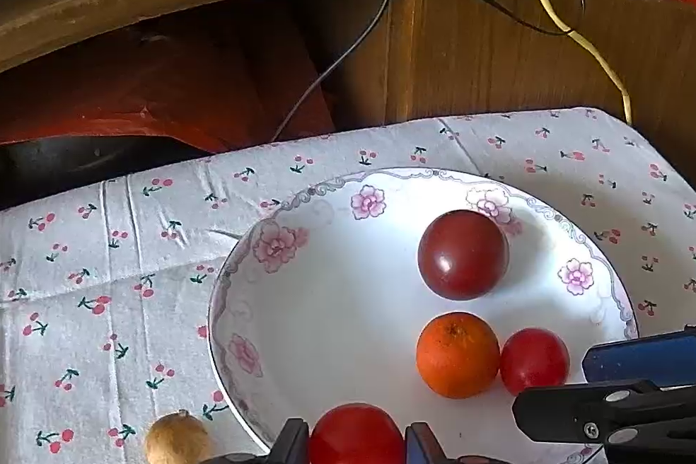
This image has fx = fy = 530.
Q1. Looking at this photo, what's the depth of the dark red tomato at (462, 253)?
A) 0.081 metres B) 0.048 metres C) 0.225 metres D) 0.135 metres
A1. C

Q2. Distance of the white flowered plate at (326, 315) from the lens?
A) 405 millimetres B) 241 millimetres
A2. B

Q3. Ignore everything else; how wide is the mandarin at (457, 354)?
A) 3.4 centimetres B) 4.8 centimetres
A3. A

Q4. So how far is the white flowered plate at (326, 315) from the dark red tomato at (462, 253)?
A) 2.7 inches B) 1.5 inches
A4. A

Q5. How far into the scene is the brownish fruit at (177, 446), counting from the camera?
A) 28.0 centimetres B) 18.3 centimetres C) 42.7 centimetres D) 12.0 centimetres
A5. B

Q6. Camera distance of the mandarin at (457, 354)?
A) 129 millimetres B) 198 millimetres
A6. B

